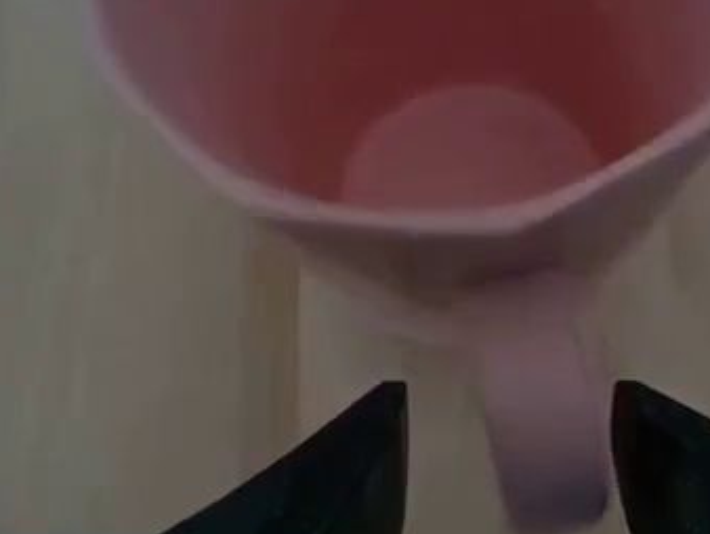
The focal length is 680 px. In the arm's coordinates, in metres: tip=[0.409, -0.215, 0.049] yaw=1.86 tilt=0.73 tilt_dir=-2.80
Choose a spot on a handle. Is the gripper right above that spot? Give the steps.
Handle: pixel (543, 385)
Where the gripper would land: (520, 418)
Offset right in the image ≈ 0.002 m
Offset up in the image ≈ -0.003 m
Image right, in the arm's axes = (cos(yaw), sin(yaw)) = (cos(1.86), sin(1.86)) = (-0.285, 0.958)
Image up, in the arm's axes = (-sin(yaw), cos(yaw)) = (-0.958, -0.285)
Move = offset right · image right + offset up · image up = 0.002 · (-0.285, 0.958) + (-0.003) · (-0.958, -0.285) = (0.002, 0.003) m
New position = tip + move = (0.409, -0.215) + (0.002, 0.003) = (0.411, -0.212) m
Length of the move = √(0.002² + 0.003²) = 0.004 m
Lined up (within 0.02 m)? 0.004 < 0.02, so yes
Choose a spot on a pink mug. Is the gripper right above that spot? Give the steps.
Pink mug: pixel (448, 85)
Where the gripper would land: (520, 418)
Offset right in the image ≈ -0.014 m
Offset up in the image ≈ 0.090 m
Image right, in the arm's axes = (cos(yaw), sin(yaw)) = (cos(1.86), sin(1.86)) = (-0.285, 0.958)
Image up, in the arm's axes = (-sin(yaw), cos(yaw)) = (-0.958, -0.285)
Move = offset right · image right + offset up · image up = -0.014 · (-0.285, 0.958) + 0.090 · (-0.958, -0.285) = (-0.082, -0.039) m
New position = tip + move = (0.409, -0.215) + (-0.082, -0.039) = (0.327, -0.254) m
Length of the move = √((-0.082)² + (-0.039)²) = 0.091 m
Lined up (within 0.02 m)? 0.091 ≥ 0.02, so no
